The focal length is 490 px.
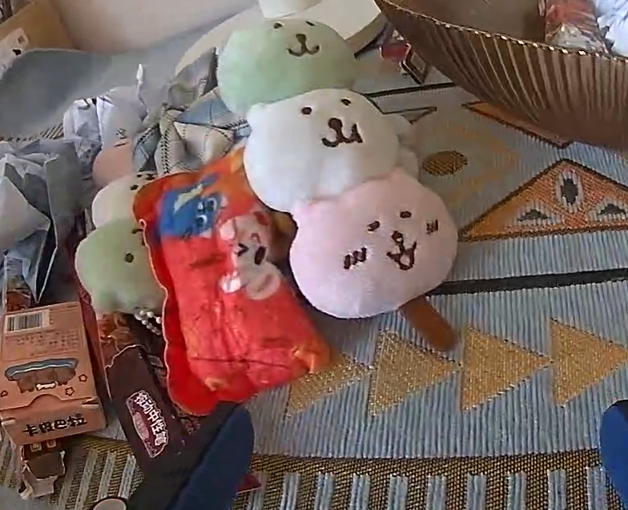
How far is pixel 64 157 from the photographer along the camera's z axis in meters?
0.210

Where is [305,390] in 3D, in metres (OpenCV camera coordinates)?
(-0.003, 0.042, 0.150)

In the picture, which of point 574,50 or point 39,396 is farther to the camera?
point 39,396

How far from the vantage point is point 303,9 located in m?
0.332

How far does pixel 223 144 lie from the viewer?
0.612 feet

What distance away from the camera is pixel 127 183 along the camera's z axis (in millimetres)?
201

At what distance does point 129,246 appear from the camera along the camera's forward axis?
17.0 cm

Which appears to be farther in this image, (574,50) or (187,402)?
(187,402)

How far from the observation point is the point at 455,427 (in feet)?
0.412

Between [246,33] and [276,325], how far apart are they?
0.324 ft

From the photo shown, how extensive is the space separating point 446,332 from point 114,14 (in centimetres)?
47.6

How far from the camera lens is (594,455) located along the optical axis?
0.343 feet

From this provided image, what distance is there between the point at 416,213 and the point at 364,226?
18 millimetres

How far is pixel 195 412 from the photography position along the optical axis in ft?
0.486

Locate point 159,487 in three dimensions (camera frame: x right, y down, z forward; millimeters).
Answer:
(-30, 40, 79)

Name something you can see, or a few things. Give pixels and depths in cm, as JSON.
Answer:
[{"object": "barcode", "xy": [27, 322], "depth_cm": 17.8}, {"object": "red snack pouch", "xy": [227, 283], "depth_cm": 15.0}]

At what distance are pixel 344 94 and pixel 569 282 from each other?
9.4 cm

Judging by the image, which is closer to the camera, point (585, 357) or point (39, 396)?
point (585, 357)
